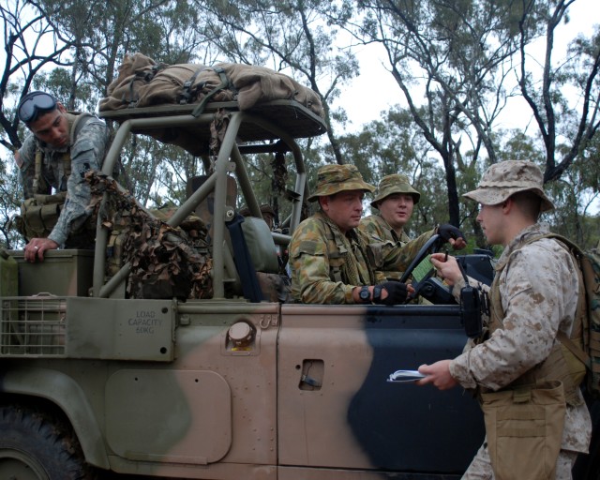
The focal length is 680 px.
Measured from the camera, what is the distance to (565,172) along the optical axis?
1911 cm

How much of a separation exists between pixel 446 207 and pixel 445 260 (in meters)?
24.8

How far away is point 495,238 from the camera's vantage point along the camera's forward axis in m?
2.67

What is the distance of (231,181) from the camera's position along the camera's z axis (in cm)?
404

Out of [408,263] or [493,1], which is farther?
[493,1]

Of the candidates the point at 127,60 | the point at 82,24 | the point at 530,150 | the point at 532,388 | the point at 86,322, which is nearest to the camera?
the point at 532,388

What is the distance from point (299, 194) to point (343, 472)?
233cm

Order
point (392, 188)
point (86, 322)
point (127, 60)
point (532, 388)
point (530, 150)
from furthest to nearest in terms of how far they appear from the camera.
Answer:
point (530, 150)
point (392, 188)
point (127, 60)
point (86, 322)
point (532, 388)

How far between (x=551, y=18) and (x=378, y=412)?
18.7 meters

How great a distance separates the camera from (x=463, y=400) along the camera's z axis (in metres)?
2.94

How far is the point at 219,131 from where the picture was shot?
3662mm

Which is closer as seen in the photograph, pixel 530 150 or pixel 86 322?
pixel 86 322

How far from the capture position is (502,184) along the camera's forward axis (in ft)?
8.55

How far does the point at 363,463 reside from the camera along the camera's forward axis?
3023 mm

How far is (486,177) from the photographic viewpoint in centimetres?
269

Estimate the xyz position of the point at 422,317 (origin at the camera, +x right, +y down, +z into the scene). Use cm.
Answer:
(55, 35, 307)

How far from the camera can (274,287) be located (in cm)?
384

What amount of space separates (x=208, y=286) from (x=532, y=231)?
5.50ft

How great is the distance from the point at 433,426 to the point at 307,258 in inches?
42.4

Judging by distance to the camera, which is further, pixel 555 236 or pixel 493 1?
pixel 493 1

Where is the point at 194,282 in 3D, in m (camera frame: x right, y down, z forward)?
(-0.54, 0.22, 3.53)

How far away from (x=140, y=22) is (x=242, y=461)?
18340 millimetres

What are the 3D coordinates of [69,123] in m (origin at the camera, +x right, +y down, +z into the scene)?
(-1.41, -0.71, 4.19)
